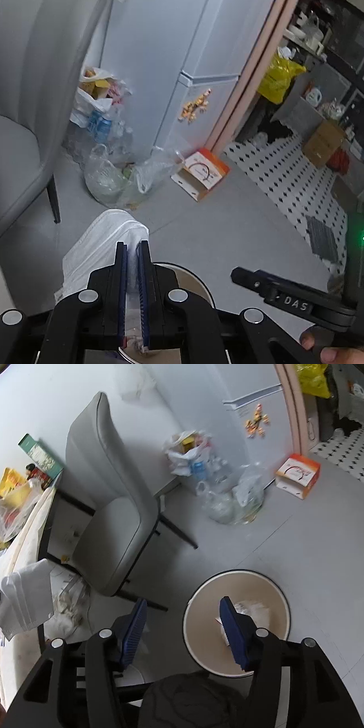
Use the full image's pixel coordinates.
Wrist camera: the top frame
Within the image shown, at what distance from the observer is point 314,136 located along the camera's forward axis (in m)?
2.157

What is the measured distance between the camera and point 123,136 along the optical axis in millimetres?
1074

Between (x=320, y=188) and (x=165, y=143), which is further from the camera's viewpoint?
(x=320, y=188)

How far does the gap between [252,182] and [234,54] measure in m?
0.868

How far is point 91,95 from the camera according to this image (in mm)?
1009

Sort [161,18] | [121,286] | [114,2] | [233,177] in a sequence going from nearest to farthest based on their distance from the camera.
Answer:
[121,286] → [161,18] → [114,2] → [233,177]

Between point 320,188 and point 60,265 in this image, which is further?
point 320,188

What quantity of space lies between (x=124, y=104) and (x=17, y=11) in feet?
2.275

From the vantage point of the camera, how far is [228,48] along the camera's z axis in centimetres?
86.6

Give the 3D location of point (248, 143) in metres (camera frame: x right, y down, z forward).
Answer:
(0.546, -0.309, 1.910)

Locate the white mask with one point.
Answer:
(104,243)

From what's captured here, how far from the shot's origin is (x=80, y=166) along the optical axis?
1.119 metres

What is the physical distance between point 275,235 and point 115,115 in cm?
108.1

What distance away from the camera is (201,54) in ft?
2.531

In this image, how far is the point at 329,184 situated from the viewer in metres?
2.134

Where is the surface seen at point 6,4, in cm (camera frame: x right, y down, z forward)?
(-44.3, -50.7, 40.9)

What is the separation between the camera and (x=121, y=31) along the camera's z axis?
0.917 metres

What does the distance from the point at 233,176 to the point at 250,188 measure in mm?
132
